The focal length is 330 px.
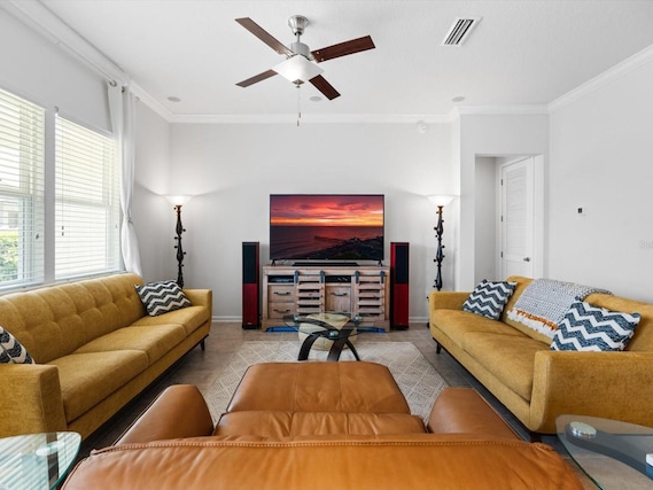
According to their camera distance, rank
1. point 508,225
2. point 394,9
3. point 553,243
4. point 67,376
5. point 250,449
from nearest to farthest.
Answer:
point 250,449, point 67,376, point 394,9, point 553,243, point 508,225

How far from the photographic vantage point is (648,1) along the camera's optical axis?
239 centimetres

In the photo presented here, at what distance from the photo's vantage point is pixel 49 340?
2.08 metres

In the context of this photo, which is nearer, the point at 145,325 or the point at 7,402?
the point at 7,402

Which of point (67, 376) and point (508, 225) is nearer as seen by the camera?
point (67, 376)

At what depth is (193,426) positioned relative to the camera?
110 cm

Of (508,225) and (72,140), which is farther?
(508,225)

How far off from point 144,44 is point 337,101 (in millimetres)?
2191

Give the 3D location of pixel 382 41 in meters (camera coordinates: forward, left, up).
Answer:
(2.83, -0.48, 1.75)

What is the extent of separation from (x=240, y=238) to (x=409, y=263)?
2405 mm

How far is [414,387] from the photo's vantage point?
271 centimetres

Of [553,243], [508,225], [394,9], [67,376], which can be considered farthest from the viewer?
[508,225]

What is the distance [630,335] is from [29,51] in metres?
4.53

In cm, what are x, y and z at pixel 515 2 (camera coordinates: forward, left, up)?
(238, -135, 173)

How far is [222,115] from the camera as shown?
4533 millimetres

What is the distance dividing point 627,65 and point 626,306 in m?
2.47

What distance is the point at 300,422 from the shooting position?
132cm

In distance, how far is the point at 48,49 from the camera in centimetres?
258

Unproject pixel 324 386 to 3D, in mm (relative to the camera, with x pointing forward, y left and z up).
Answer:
(1715, 15, -742)

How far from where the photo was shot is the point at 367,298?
14.1 feet

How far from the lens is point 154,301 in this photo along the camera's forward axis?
317 centimetres

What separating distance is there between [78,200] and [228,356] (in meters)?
2.09

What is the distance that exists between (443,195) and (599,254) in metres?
1.73
